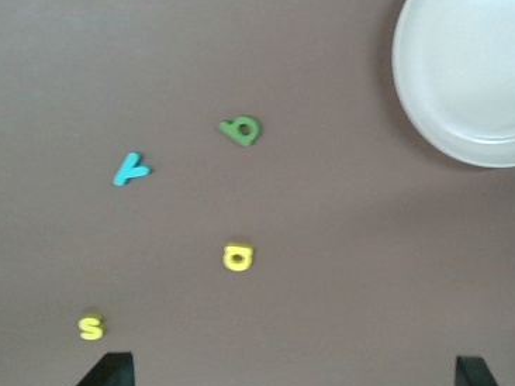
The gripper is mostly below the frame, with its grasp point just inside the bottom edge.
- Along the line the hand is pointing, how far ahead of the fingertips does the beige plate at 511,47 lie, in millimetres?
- About 330 millimetres
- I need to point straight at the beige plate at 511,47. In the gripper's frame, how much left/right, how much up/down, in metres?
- Right 0.17 metres and up 0.13 metres
